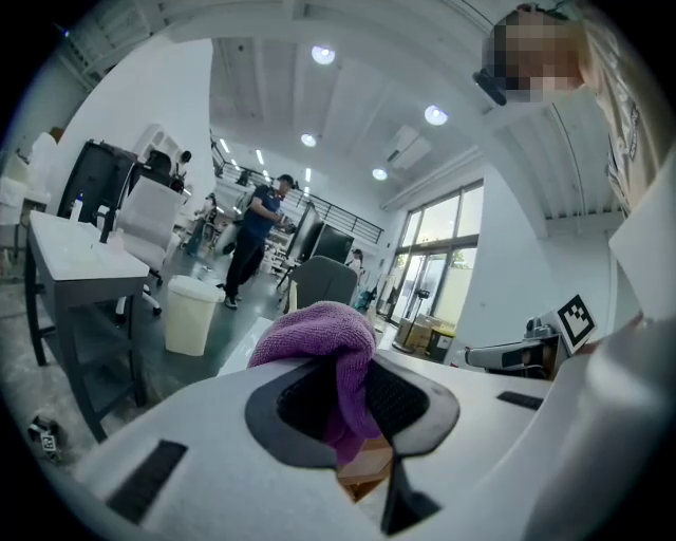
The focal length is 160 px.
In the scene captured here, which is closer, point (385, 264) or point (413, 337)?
point (413, 337)

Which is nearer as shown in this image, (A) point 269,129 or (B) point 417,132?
(B) point 417,132

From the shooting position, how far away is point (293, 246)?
1176mm

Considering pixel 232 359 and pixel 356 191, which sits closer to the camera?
pixel 232 359

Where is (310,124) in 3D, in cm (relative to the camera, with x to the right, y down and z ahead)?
(-124.3, -547.2, 470.0)

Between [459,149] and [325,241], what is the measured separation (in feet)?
15.614

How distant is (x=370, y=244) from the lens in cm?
664.7

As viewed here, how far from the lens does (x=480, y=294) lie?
2.328 meters

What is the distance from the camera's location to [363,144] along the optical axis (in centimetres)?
480.9

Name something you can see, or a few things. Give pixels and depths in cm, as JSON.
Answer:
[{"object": "cloth", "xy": [317, 336], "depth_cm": 8.1}]

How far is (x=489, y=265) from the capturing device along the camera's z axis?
230.8 cm

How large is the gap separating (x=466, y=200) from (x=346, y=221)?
4.384 m

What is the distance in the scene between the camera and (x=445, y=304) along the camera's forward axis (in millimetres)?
3296

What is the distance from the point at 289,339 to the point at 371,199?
24.140 feet

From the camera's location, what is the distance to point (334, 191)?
6.373 meters

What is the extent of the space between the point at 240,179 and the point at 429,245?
7.612m

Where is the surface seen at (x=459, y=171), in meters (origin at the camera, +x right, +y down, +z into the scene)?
(3.245, -2.735, 3.445)

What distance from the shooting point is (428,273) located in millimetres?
4136
